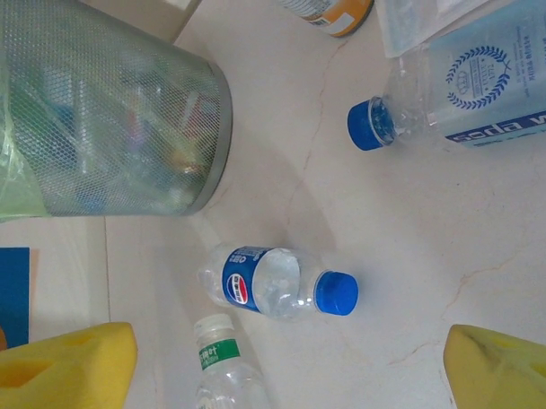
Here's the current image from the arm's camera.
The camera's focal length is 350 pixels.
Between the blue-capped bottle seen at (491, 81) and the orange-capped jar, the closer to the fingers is the blue-capped bottle.
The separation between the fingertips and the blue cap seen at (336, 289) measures 15.4 cm.
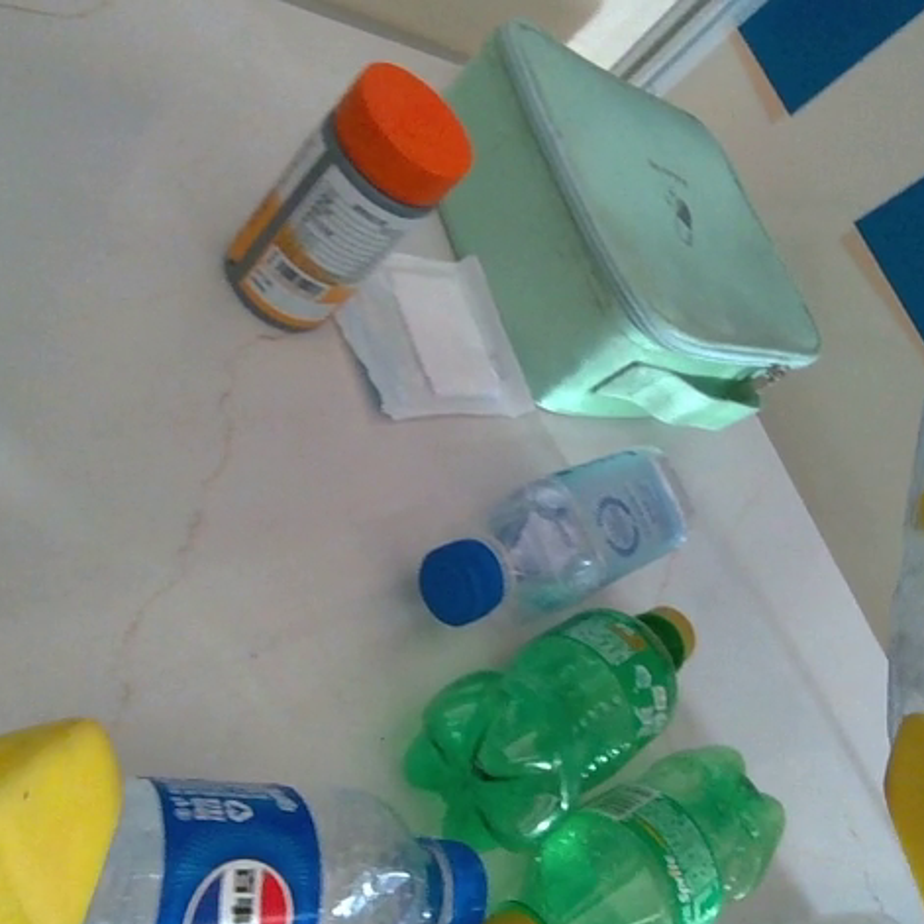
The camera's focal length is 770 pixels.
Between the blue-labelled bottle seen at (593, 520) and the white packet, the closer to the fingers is the blue-labelled bottle.
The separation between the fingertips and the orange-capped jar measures 23.1 cm.
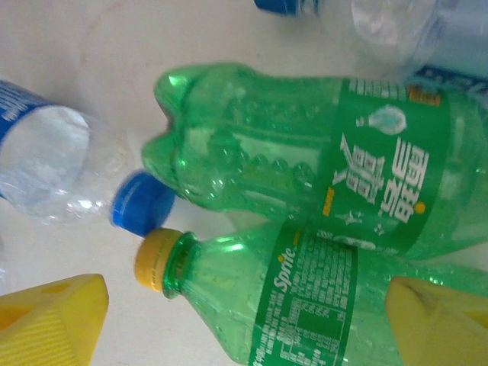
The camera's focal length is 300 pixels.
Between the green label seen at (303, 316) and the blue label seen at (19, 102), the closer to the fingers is the green label.
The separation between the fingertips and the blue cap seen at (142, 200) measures 7.0 cm.
